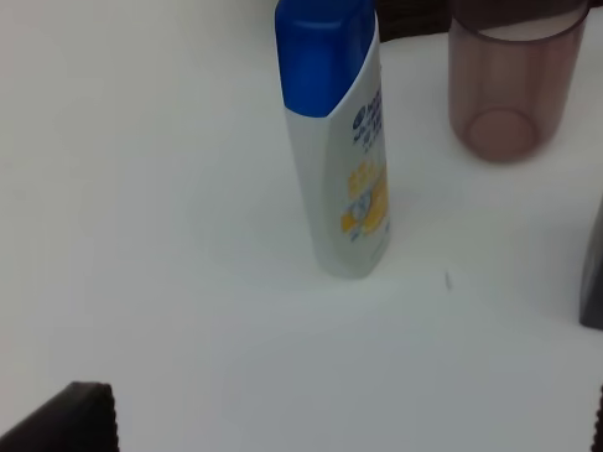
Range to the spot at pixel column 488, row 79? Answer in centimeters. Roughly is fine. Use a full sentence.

The spot at pixel column 488, row 79 appears at a camera distance of 39 cm.

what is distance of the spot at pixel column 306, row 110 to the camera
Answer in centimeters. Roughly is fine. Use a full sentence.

From the viewpoint of this photo, the spot at pixel column 306, row 110 is 32 cm away.

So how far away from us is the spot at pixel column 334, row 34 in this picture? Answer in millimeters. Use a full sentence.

The spot at pixel column 334, row 34 lies at roughly 291 mm from the camera.

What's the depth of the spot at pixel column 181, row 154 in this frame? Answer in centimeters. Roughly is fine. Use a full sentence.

From the lens, the spot at pixel column 181, row 154 is about 49 cm away.

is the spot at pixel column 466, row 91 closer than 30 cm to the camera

no

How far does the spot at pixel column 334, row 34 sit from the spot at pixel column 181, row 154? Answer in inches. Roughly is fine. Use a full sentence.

As the crow flies, the spot at pixel column 181, row 154 to the spot at pixel column 334, row 34 is 9 in.

